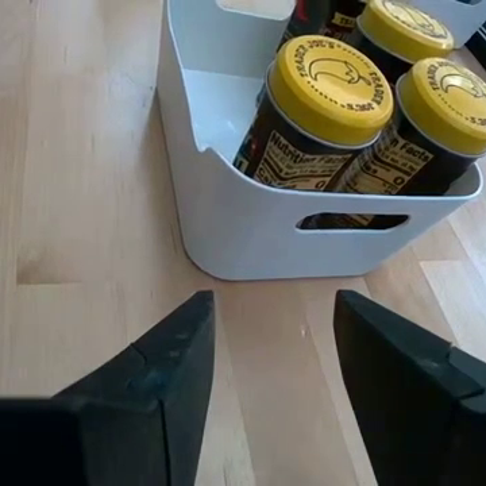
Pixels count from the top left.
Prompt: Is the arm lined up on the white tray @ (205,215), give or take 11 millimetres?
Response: No

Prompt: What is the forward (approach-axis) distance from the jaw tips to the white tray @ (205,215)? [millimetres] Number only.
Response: 94

